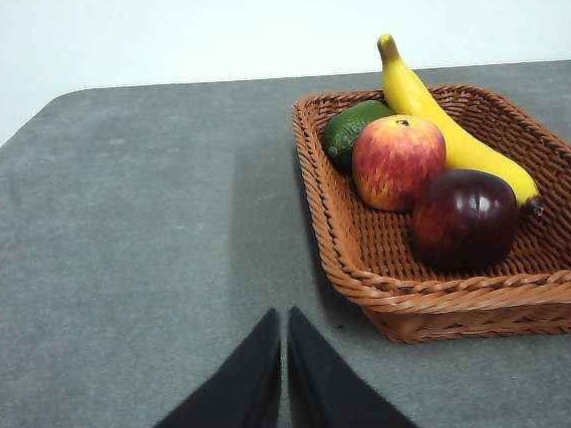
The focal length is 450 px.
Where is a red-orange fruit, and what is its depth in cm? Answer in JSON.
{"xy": [397, 162], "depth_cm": 32.3}
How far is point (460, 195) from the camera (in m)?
0.270
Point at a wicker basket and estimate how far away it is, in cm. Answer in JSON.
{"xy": [438, 303], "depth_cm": 20.7}
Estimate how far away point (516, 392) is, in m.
0.234
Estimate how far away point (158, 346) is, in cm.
26.7
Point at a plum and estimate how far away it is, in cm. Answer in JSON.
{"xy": [465, 217], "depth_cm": 26.6}
